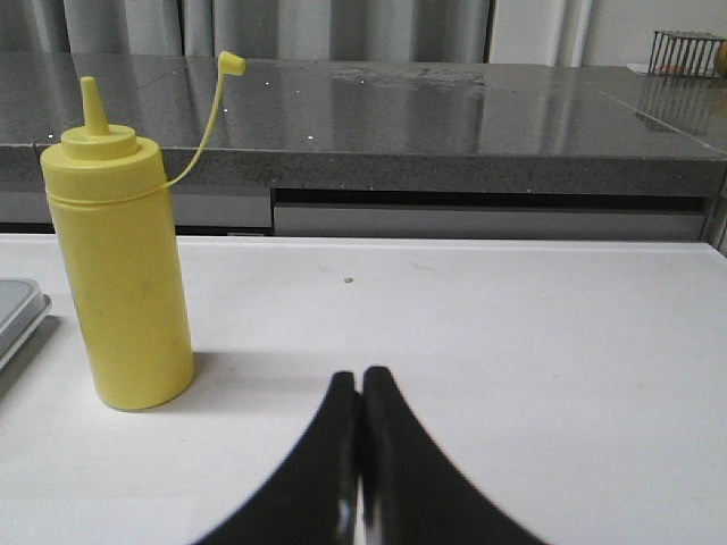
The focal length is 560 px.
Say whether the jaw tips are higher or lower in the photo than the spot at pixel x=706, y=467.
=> higher
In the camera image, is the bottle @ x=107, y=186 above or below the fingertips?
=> above
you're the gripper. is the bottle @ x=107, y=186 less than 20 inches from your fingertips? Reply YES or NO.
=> YES
